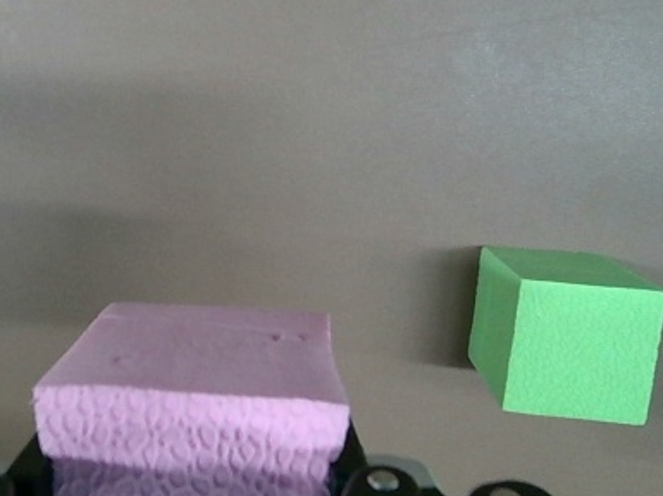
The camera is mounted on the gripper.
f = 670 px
The estimated width of the green cube at [569, 334] is 82 mm.
The range from the camera to the green cube at [569, 334] is 283 mm.
The pink cube at [193, 409] is at a depth of 124 mm.
